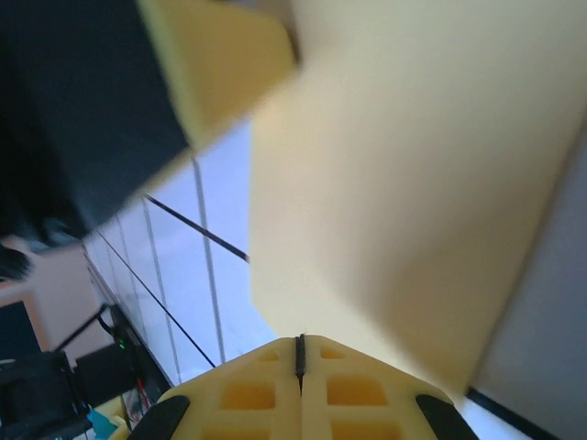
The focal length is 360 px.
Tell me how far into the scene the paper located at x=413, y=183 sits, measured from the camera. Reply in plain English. The distance from the camera to the paper located at x=413, y=183 is 85 millimetres.
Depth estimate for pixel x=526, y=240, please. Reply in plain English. Pixel x=526, y=240 is at a depth of 68 millimetres.
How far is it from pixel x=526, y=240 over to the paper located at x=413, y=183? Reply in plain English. Going straight from pixel x=526, y=240 to the paper located at x=413, y=183 covers 26 millimetres.
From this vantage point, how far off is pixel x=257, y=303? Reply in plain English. From the lens, pixel x=257, y=303 is about 164 millimetres away.
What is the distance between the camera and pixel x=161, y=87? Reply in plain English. Pixel x=161, y=87 is at a depth of 81 millimetres.
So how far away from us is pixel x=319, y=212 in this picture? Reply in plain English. From the lens, pixel x=319, y=212 is about 114 millimetres away.
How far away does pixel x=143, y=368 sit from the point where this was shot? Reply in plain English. Looking through the camera, pixel x=143, y=368 is about 427 millimetres away.
